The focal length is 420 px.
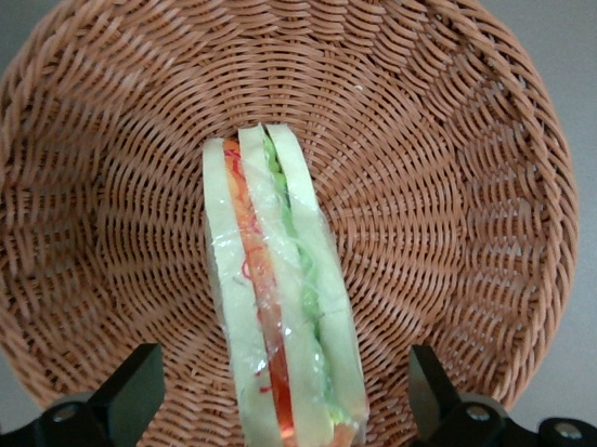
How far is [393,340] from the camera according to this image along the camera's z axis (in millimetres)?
252

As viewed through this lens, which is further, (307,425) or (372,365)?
(372,365)

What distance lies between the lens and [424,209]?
237 millimetres

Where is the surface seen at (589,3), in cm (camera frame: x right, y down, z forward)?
(17.0, -12.8, 23.3)

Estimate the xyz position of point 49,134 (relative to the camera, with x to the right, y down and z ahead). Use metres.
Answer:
(-0.124, -0.044, 0.215)

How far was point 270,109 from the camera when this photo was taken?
0.231 metres

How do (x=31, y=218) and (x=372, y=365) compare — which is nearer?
(x=31, y=218)

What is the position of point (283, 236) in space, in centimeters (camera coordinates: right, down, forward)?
(-0.6, 0.5, 18.0)

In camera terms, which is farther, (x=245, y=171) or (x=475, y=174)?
(x=475, y=174)

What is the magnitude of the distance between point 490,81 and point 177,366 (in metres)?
0.237

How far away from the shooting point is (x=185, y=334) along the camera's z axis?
0.843 ft

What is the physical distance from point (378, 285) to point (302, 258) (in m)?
0.086

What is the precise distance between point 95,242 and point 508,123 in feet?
0.773

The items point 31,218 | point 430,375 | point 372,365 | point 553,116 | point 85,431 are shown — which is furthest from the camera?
point 372,365

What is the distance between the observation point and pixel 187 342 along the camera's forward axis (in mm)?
258

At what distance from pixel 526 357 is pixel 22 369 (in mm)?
253

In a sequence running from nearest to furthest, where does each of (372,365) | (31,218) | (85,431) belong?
(85,431) < (31,218) < (372,365)

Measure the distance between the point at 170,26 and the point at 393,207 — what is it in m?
0.150

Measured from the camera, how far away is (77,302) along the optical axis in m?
0.242

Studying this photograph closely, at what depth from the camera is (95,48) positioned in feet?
0.665

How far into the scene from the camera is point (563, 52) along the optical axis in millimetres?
237

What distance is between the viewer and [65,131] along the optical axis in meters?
0.220

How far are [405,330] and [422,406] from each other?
126mm
